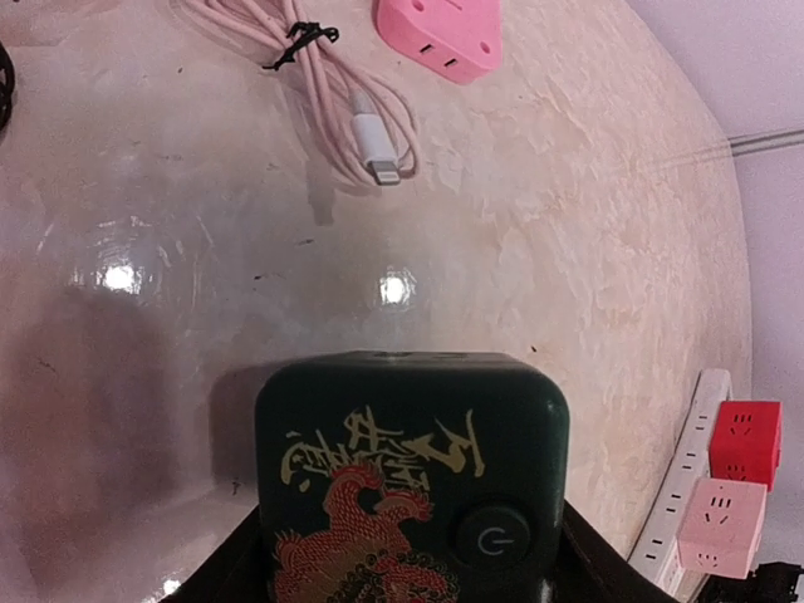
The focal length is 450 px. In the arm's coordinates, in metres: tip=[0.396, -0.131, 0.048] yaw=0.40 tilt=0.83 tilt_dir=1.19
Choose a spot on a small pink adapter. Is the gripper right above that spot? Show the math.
Small pink adapter: at (450, 37)
Spot straight below the gripper: (408, 521)
Error right in the picture ≈ 0.040 m
Error up in the picture ≈ 0.157 m
Picture right, in the arm's axes = (cos(yaw), sin(yaw)) = (cos(0.40), sin(0.40)) = (0.921, 0.389)
Picture up, in the arm's axes = (-sin(yaw), cos(yaw)) = (-0.389, 0.921)
Move = error right × picture right + error up × picture up = 0.040 × (0.921, 0.389) + 0.157 × (-0.389, 0.921) = (-0.024, 0.160) m
New position = tip + move = (0.396, -0.131) + (-0.024, 0.160) = (0.372, 0.029) m
Distance to move = √((-0.024)² + 0.160²) = 0.162 m
Lined up (within 0.02 m)? 0.162 ≥ 0.02, so no
